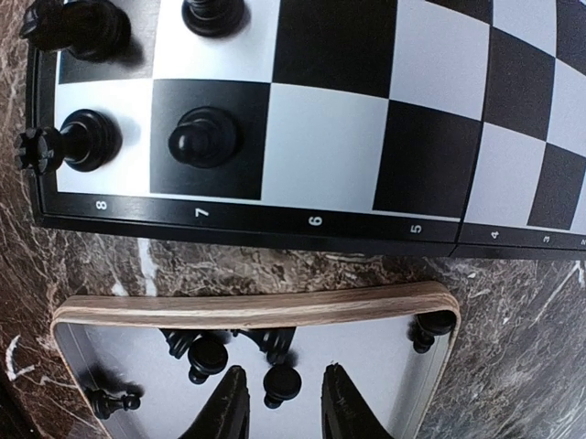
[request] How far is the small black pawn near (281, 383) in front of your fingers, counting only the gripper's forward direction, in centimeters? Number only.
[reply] 1.4
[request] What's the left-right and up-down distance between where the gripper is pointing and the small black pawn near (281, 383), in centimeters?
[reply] left 0.2, down 2.2
